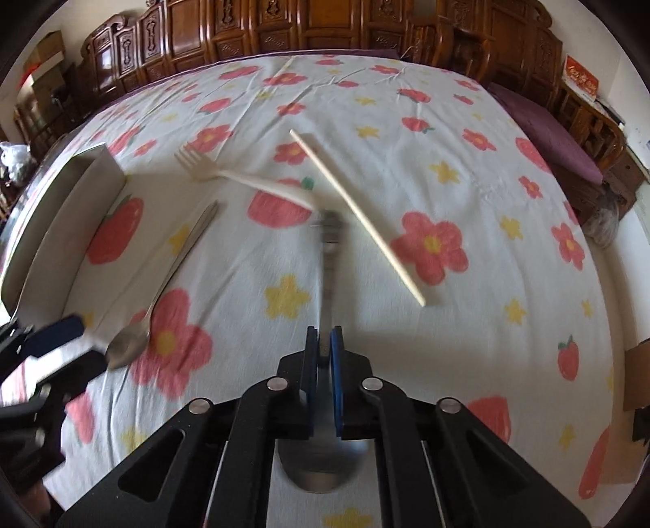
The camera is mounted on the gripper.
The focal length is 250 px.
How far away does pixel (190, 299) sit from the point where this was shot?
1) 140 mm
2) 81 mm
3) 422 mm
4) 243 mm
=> 1
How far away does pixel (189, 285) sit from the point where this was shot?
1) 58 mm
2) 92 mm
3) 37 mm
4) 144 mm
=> 4
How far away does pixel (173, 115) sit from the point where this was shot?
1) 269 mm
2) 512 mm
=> 1
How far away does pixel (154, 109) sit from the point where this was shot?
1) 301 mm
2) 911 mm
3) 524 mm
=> 1
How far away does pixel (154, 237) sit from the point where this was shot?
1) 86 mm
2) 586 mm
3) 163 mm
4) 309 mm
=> 3
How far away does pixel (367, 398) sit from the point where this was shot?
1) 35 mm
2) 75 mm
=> 2
